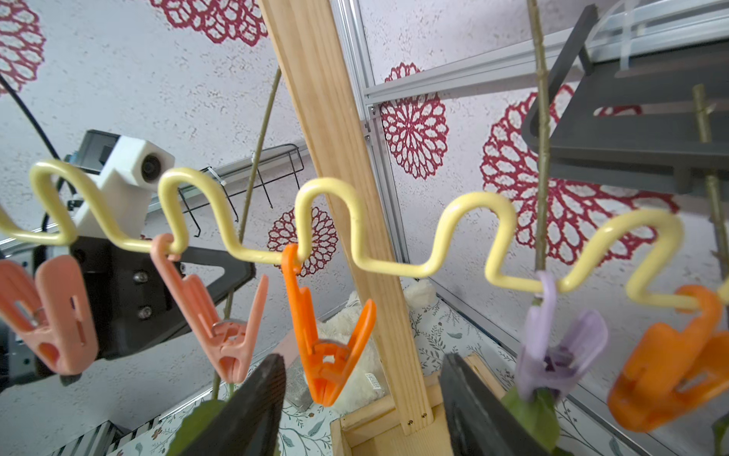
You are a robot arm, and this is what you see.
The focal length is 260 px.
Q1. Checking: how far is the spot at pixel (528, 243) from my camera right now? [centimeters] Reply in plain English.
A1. The spot at pixel (528, 243) sits 38.6 cm from the camera.

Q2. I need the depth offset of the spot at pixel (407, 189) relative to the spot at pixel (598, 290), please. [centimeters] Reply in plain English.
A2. Measured from the camera, the spot at pixel (407, 189) sits behind the spot at pixel (598, 290) by 29.0 cm.

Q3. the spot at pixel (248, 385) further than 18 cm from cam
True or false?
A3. False

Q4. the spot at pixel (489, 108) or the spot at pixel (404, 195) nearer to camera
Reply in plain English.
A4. Between the spot at pixel (489, 108) and the spot at pixel (404, 195), the one more in the foreground is the spot at pixel (489, 108).

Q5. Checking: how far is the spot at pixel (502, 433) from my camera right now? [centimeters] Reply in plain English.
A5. In this image, the depth of the spot at pixel (502, 433) is roughly 6.0 cm.

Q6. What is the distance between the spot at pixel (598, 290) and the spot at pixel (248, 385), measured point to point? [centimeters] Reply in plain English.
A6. The straight-line distance between the spot at pixel (598, 290) and the spot at pixel (248, 385) is 41.3 cm.

